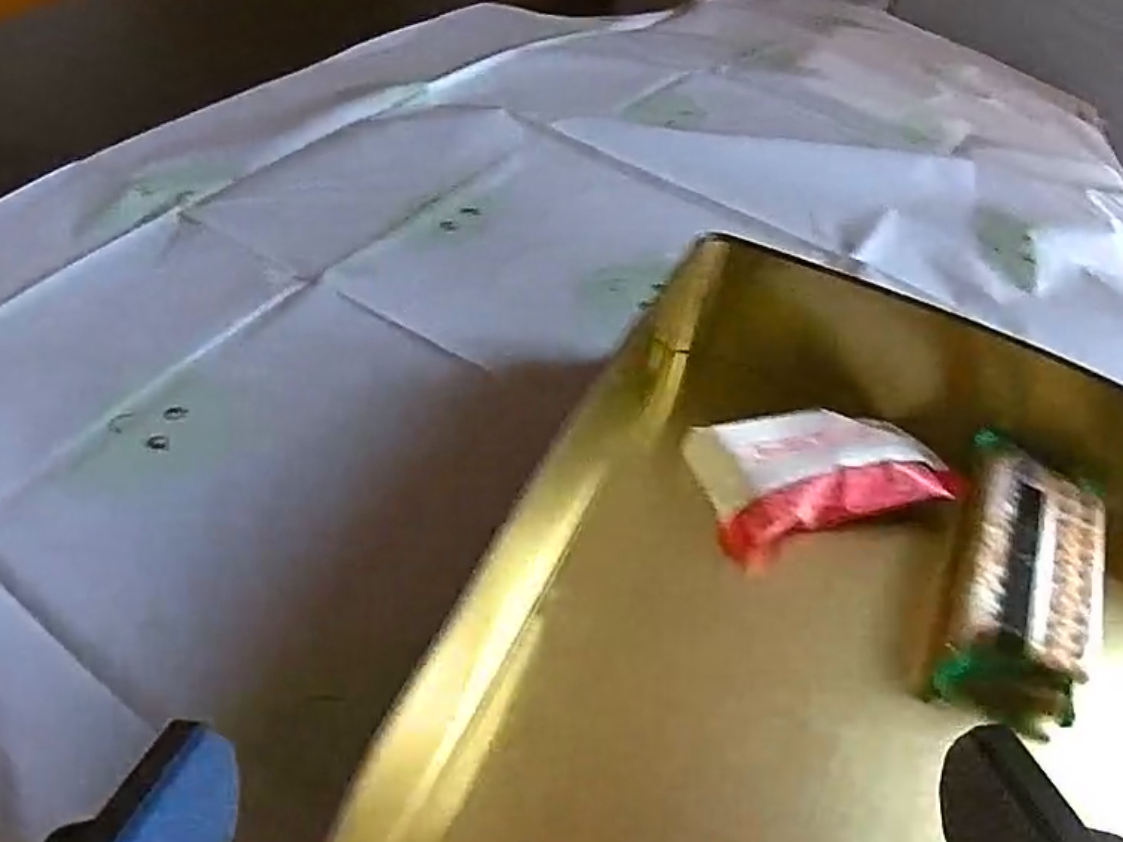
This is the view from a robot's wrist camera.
(1) The small red pack at (780, 474) width? Measure in cm. Round it. Reply in plain English.
Solution: Looks like 4 cm.
(2) how far is it the white cloth at (186, 428) to the small red pack at (780, 474)
Measure in cm. Round it. Reply in plain English.
Solution: Somewhere around 19 cm.
(3) Camera-to-white cloth at (186, 428) range? Measure in cm. Round it. Reply in plain English.
Solution: The depth is 27 cm.
(4) Estimate the distance from the camera to the small red pack at (780, 474). Measure in cm. Round it. Reply in plain English.
Solution: Estimated at 27 cm.
